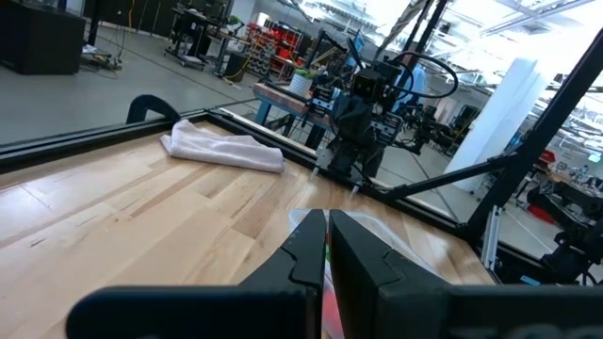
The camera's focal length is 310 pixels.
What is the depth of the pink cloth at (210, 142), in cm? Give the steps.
True size: about 24.1 cm
Edges: (162, 136), (281, 153)
Apparent size = sqrt((281 - 162)^2 + (153 - 136)^2) = 120 px
Distance from the camera = focal length * true size / apparent size = 310 * 24.1 / 120 = 62.3 cm
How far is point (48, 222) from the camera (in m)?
0.307
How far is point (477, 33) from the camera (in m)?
4.652
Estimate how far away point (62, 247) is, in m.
0.289
